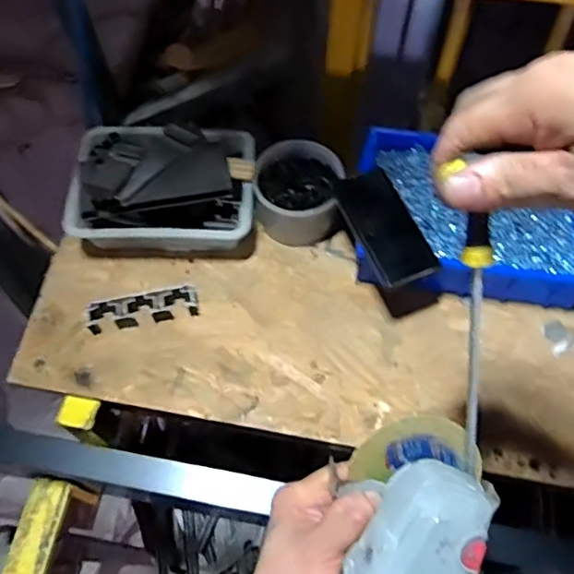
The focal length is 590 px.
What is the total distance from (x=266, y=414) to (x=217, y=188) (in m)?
0.282

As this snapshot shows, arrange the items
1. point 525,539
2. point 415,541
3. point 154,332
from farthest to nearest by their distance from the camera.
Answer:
point 154,332 > point 525,539 > point 415,541

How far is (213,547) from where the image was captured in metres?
1.189

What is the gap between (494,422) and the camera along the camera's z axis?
2.284ft

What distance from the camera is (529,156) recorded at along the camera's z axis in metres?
0.267

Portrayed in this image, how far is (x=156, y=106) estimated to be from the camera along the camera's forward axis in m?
0.805

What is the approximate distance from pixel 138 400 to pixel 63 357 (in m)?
0.118

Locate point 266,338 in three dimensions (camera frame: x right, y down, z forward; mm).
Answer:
(-26, 65, 744)

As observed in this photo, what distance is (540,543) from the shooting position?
1.950 feet

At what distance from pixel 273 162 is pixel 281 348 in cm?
25.3

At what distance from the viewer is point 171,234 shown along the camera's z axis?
31.02 inches

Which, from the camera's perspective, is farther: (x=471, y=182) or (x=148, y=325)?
(x=148, y=325)

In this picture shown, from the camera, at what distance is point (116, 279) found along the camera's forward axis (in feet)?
2.592

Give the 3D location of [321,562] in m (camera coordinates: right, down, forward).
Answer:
(0.022, 0.172, 0.365)

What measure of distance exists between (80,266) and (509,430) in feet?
1.923

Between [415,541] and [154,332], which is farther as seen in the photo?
[154,332]

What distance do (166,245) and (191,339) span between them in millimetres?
136

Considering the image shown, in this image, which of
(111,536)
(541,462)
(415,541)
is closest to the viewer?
(415,541)

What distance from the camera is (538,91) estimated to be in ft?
0.842

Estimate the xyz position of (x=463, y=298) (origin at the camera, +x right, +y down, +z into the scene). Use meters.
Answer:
(0.229, 0.015, 0.758)

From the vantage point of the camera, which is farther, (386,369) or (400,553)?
(386,369)

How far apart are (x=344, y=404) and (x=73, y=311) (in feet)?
1.212

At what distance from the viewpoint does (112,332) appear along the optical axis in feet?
2.435
